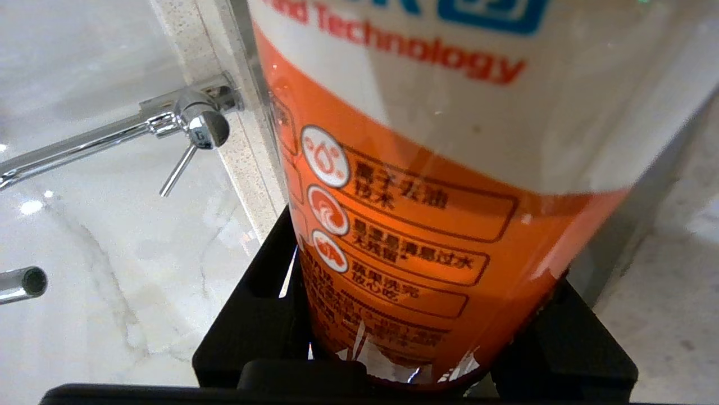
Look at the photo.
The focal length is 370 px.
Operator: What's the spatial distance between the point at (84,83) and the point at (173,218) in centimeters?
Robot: The distance is about 22.4 cm.
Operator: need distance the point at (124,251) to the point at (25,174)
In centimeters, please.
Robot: That's roughly 21.0 cm.
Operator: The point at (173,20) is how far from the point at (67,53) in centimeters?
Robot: Roughly 11.8 cm.
